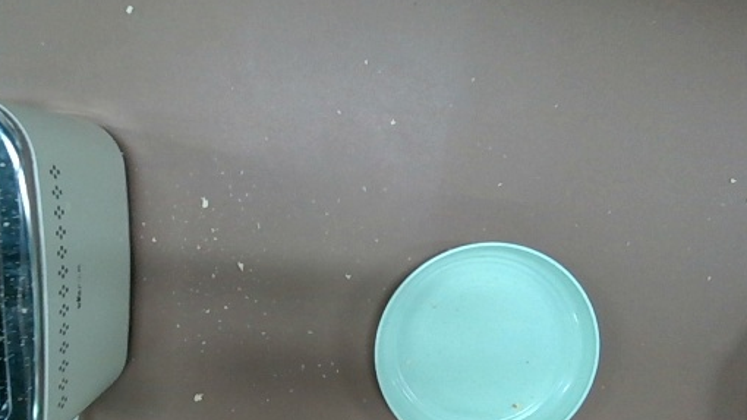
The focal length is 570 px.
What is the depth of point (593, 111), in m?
0.49
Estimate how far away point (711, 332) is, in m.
0.52
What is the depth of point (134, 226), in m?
0.52
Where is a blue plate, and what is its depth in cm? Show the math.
Location: (487, 344)
Edge pixels: (375, 349), (598, 349)
Size in the image = 598 − 375 = 223 px
Real size ≈ 19.9 cm
Depth = focal length × real size / size in the image = 570 × 19.9 / 223 = 50.9 cm
